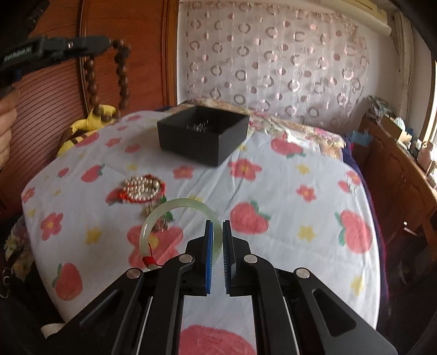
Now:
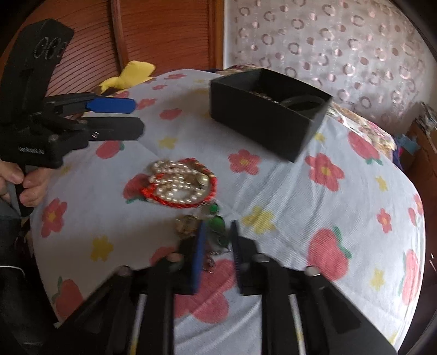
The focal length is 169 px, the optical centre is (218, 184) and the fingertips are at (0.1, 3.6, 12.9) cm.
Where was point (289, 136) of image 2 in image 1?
[209, 150]
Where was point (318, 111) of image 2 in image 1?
[226, 130]
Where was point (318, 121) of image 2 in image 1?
[233, 137]
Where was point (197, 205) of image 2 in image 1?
[154, 199]
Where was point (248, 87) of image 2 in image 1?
[188, 122]
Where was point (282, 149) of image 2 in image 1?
[207, 160]
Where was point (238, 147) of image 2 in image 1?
[179, 164]
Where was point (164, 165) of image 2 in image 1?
[131, 181]
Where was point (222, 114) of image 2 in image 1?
[167, 144]
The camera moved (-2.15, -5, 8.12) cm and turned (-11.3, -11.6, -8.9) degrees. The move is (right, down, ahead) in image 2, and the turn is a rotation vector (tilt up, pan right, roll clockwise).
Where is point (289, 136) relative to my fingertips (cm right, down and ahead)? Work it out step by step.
In image 1: (209, 150)
Lens distortion: too large to triangulate
Depth by eye ≈ 15.0 cm
Right of the camera ≈ 7.0 cm
Down from the camera ≈ -4.7 cm
Offset = (right, down, depth) - fingertips = (7.0, -4.7, 15.0) - (0.1, 3.6, 12.9) = (6.9, -8.3, 2.1) cm
Between the fingers? no
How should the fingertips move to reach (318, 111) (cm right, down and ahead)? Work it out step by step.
In image 1: (226, 130)
Lens distortion: too large to triangulate
Depth by eye ≈ 13.5 cm
Right of the camera ≈ 10.0 cm
Down from the camera ≈ -7.2 cm
Offset = (right, down, depth) - fingertips = (10.0, -7.2, 13.5) - (0.1, 3.6, 12.9) = (9.9, -10.8, 0.6) cm
Between the fingers? no
